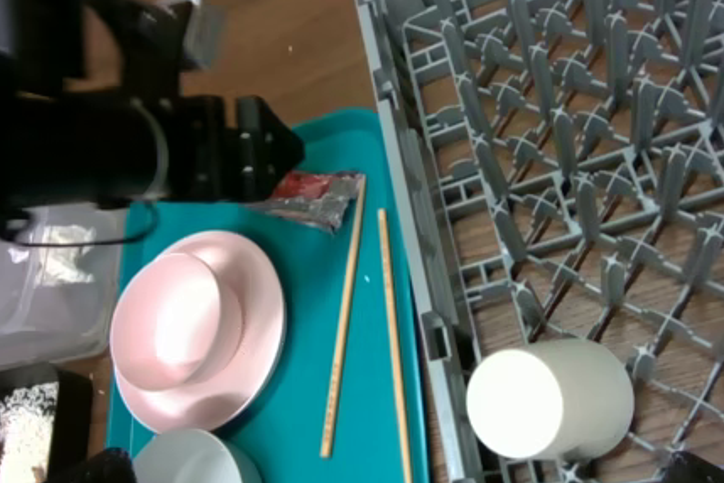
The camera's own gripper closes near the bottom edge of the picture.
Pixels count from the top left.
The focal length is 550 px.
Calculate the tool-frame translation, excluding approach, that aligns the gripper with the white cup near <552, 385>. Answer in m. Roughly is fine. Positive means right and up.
(0.08, -0.09)
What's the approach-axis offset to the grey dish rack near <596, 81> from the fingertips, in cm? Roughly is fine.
37
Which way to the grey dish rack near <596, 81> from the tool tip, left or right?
right
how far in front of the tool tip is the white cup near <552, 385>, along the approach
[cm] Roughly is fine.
16
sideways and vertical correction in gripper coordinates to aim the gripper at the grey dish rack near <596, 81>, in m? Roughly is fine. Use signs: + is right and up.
(0.15, 0.04)
